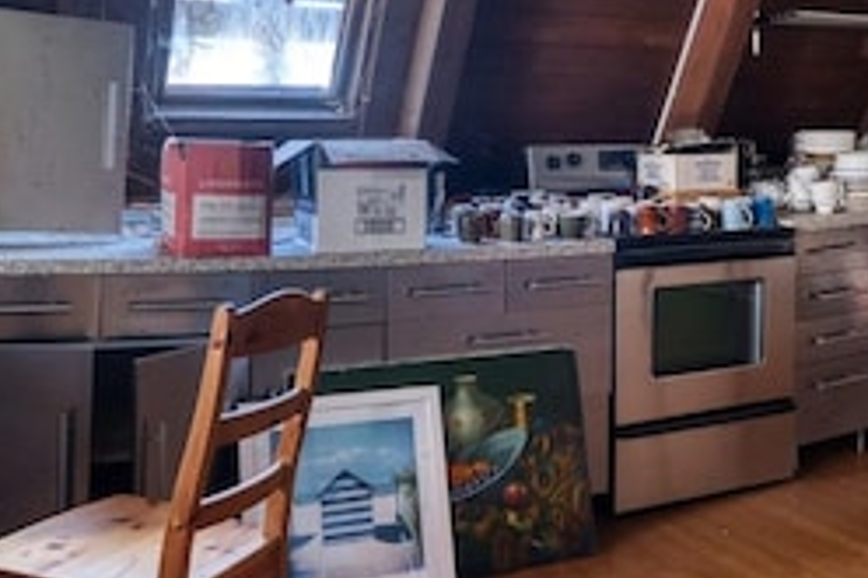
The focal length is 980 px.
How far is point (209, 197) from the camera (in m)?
2.523
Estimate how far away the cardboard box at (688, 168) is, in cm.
353.1
